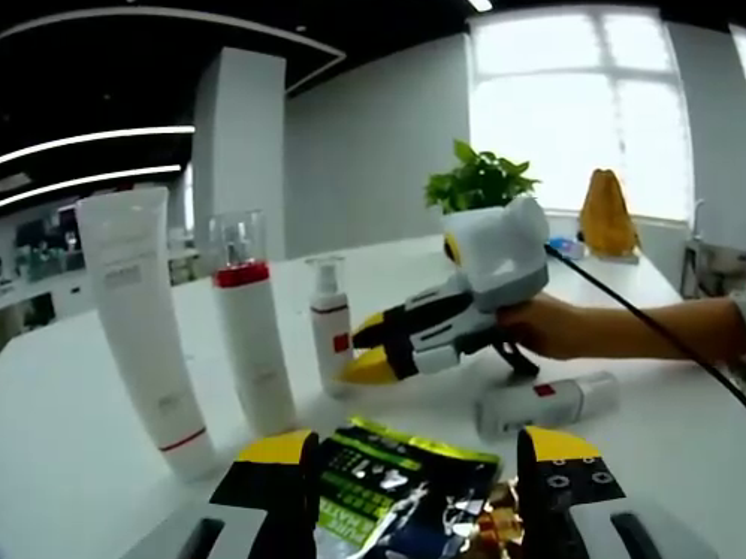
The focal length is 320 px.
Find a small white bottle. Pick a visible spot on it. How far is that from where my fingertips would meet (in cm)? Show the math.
Where the fingertips would meet: pixel (404, 411), depth ~ 12.4 cm
Small white bottle: pixel (329, 301), depth ~ 25.8 cm
Ahead = object depth - fingertip depth = 25.8 - 12.4 = 13.4 cm
Right of the fingertips ~ -6.5 cm
Down from the fingertips ~ -4.1 cm
Total distance = sqrt(ahead**2 + right**2 + down**2) = sqrt(13.4**2 + (-6.5)**2 + (-4.1)**2) = 15.4 cm
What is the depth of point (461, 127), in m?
2.40
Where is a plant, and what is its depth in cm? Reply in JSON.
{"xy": [486, 181], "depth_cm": 91.7}
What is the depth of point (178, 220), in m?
4.24
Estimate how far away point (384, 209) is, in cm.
301.5
